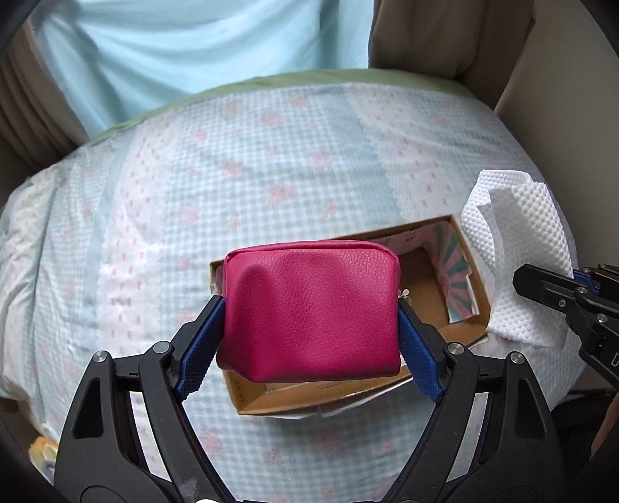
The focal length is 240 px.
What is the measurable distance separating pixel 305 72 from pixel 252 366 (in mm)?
726

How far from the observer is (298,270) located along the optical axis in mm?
109

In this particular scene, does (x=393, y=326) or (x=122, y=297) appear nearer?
(x=393, y=326)

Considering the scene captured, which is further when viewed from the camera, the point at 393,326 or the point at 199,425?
the point at 199,425

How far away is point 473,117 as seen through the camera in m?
0.51

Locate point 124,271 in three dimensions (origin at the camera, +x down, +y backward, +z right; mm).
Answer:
(60, -342, -344)

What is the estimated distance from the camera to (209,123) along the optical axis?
484 millimetres

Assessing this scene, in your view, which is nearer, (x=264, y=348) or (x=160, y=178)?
(x=264, y=348)

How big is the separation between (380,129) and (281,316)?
47.7cm

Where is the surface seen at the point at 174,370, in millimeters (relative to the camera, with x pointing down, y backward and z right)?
(44, -62, -45)

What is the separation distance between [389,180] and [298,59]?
0.68 meters

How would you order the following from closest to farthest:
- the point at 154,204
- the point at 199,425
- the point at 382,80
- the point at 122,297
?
the point at 199,425, the point at 122,297, the point at 154,204, the point at 382,80

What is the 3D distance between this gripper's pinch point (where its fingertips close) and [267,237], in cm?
25.1

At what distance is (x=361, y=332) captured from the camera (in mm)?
97

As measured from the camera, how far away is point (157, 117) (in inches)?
19.68

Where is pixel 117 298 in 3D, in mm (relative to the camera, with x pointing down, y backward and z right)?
(109, -321, -353)

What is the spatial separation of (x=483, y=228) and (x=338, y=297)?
0.09 meters

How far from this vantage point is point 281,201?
39.6 centimetres

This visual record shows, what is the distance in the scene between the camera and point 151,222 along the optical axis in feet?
1.25

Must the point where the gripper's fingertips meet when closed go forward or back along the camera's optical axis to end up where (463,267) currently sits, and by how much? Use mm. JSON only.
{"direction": "forward", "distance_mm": 136}

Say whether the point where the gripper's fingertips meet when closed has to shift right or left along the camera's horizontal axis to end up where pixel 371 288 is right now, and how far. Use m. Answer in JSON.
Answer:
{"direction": "right", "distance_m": 0.028}

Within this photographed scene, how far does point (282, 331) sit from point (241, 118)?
51.7 centimetres

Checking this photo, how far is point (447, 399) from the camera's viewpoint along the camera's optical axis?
0.158ft

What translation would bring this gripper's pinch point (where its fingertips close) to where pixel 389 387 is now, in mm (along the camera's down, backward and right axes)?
(115, -67, 80)

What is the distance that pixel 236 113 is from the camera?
488mm

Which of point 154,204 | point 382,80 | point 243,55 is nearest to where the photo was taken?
point 154,204

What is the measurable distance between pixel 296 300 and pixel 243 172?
14.58 inches
